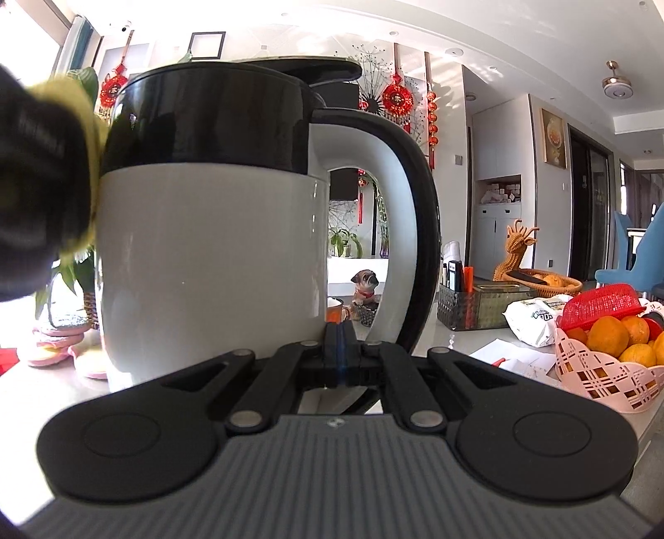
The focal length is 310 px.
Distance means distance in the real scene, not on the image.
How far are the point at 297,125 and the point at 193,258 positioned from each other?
0.206 ft

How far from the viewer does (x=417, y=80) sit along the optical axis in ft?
7.95

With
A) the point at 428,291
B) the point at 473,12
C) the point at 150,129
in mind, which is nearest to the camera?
the point at 150,129

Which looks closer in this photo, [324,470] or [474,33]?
[324,470]

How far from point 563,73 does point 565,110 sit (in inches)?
29.38

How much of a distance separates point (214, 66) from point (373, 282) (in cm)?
63.9

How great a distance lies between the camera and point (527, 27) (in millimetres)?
1855

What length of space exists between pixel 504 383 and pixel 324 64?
0.15m

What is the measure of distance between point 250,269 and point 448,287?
24.95 inches

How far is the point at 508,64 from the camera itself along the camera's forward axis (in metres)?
2.33

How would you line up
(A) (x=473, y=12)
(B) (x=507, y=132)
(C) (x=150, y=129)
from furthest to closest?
(B) (x=507, y=132), (A) (x=473, y=12), (C) (x=150, y=129)

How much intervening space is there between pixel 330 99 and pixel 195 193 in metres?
2.41

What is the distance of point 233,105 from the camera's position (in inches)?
3.75

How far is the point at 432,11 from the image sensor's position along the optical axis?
78.33 inches

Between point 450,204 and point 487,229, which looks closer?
point 450,204

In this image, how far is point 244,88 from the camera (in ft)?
0.32

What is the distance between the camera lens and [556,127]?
2929 mm

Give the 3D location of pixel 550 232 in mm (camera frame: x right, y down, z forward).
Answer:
(2537, -300, 3031)

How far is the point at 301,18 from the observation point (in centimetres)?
201.7

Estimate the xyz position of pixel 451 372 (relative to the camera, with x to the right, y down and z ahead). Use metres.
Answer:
(0.031, 0.031, 0.075)

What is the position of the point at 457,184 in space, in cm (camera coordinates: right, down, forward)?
(110.9, -67.1, 263.7)

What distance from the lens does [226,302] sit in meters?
0.10

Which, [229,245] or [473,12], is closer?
[229,245]
